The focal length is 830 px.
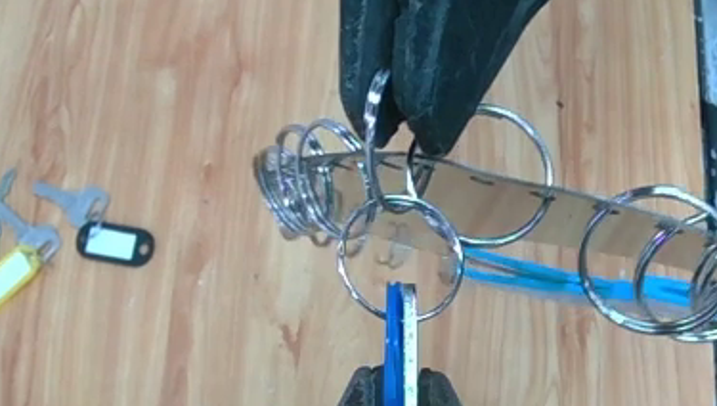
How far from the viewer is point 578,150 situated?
41.4 centimetres

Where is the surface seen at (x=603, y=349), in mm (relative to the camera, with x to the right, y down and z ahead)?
(114, 68, 375)

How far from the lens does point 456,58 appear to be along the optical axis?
0.115 meters

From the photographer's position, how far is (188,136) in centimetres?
48.0

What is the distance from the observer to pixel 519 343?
0.387 meters

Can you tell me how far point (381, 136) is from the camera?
0.121m

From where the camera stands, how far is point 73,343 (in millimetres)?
453

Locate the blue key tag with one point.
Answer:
[398, 339]

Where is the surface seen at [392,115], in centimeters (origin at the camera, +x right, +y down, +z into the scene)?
(0.5, -1.2, 12.0)

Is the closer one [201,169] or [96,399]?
[96,399]

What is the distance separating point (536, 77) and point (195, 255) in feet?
0.668

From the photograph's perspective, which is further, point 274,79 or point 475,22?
point 274,79

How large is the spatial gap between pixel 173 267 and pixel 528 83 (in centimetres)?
21.3

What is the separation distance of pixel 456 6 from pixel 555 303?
298 millimetres

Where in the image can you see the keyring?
[551, 179]

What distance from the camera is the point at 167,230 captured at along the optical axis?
462 millimetres

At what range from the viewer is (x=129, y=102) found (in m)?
0.500

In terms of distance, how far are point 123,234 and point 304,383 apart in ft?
0.447

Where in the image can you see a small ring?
[398,259]

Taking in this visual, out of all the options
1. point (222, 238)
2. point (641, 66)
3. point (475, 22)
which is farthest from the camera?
point (222, 238)
